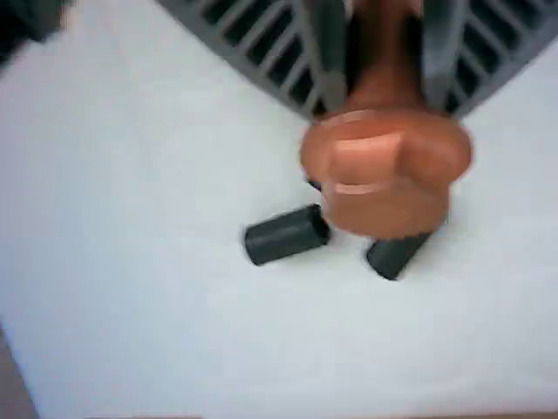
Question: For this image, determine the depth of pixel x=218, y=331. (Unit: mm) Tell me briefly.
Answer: From where the picture was taken, pixel x=218, y=331 is about 260 millimeters away.

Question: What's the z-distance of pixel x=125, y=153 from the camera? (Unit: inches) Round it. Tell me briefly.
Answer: Looking through the camera, pixel x=125, y=153 is about 11 inches away.

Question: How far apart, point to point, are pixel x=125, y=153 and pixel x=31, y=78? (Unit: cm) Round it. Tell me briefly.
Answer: Going straight from pixel x=125, y=153 to pixel x=31, y=78 covers 9 centimeters.

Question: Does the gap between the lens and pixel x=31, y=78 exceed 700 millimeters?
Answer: no

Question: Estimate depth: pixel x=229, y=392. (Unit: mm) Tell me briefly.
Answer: From the viewpoint of this photo, pixel x=229, y=392 is 255 millimeters away.

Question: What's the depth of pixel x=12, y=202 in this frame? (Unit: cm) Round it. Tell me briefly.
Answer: From the viewpoint of this photo, pixel x=12, y=202 is 25 centimeters away.

